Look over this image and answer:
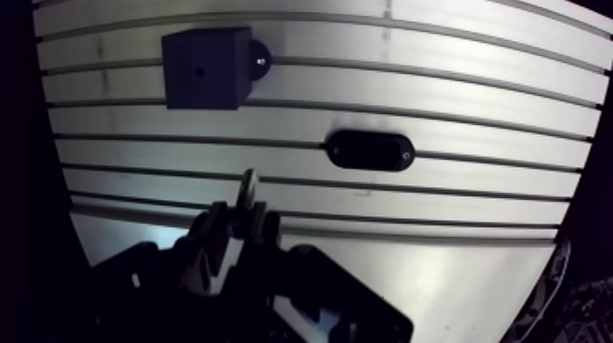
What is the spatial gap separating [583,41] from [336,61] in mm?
326

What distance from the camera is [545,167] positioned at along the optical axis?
1.321 feet

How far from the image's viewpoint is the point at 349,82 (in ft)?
1.223

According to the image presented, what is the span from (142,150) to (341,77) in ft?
0.900

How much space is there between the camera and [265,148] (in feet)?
1.377

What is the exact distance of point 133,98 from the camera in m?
0.397

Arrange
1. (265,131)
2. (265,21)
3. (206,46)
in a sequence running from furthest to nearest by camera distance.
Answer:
(265,131)
(265,21)
(206,46)

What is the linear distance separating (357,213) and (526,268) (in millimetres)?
308

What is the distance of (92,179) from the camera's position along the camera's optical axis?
1.521 feet

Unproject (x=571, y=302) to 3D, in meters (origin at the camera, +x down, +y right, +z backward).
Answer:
(0.800, 1.769, -1.695)

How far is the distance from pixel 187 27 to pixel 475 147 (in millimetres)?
372

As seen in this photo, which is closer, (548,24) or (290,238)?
(548,24)

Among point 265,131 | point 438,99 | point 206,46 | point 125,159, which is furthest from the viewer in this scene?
point 125,159

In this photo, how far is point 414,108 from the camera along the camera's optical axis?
0.380m

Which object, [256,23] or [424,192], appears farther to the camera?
[424,192]

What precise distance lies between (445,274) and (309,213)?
229 millimetres

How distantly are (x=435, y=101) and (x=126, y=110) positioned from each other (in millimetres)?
383

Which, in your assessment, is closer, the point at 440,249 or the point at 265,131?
the point at 265,131

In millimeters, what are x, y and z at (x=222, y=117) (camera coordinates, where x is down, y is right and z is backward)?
(-76, -96, -404)

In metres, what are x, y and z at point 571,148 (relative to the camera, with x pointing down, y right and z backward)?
(-0.046, 0.374, -0.380)

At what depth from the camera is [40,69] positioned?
0.380m

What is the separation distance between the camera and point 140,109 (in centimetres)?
40.4

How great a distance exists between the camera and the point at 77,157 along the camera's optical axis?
0.447m
